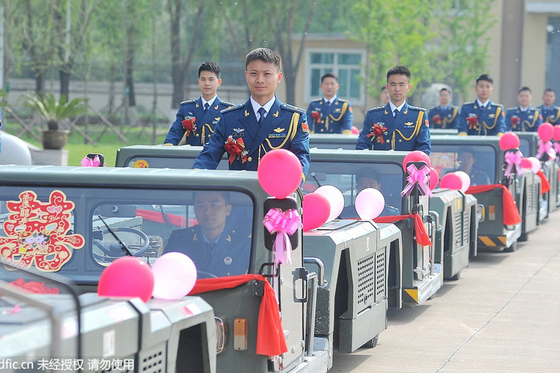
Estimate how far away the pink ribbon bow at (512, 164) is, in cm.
1813.3
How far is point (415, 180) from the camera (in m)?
12.36
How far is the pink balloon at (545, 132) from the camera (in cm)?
2434.7
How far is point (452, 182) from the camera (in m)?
16.18
